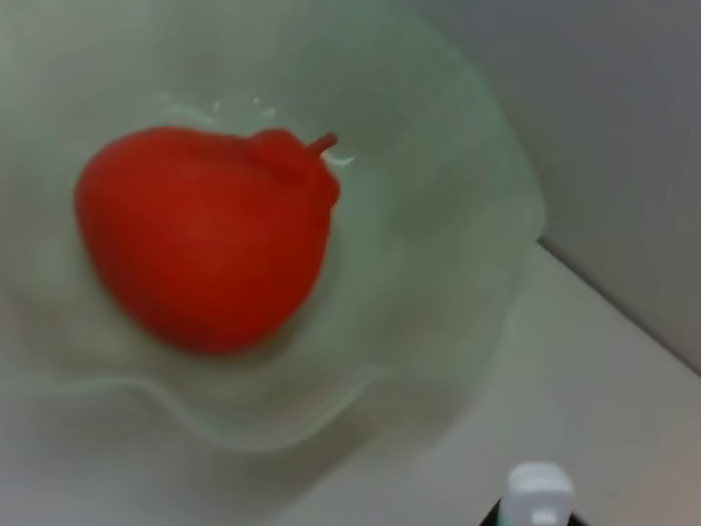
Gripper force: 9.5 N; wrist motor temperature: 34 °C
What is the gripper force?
9.5 N
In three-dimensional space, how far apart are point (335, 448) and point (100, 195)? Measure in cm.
12 cm.
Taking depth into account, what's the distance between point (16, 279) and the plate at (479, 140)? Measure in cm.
17 cm.
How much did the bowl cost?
Can't tell from the photo.
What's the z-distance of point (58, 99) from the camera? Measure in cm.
40 cm.
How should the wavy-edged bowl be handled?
Grip its rim gently and keep it level.
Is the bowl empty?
No, it isn't.
